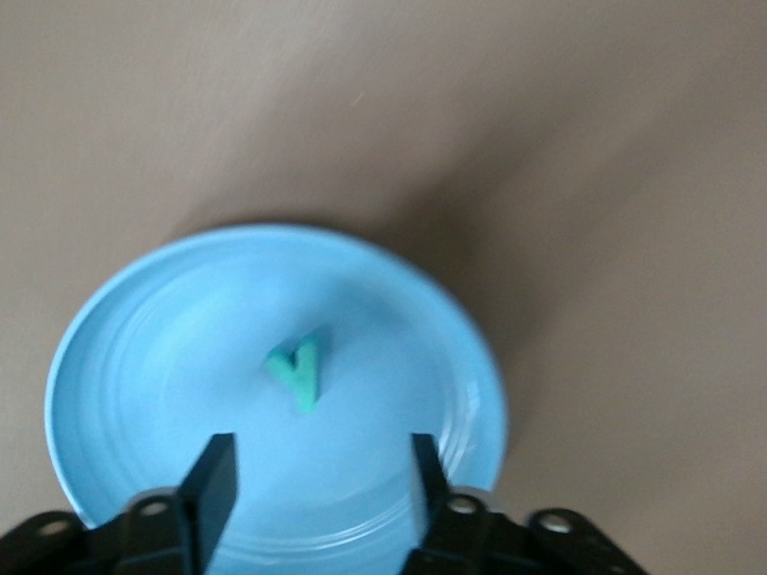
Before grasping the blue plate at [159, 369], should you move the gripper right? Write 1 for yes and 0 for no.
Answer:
0
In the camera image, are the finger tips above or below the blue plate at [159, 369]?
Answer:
Below
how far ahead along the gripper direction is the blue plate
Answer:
Approx. 6.4 cm
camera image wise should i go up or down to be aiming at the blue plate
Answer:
Up
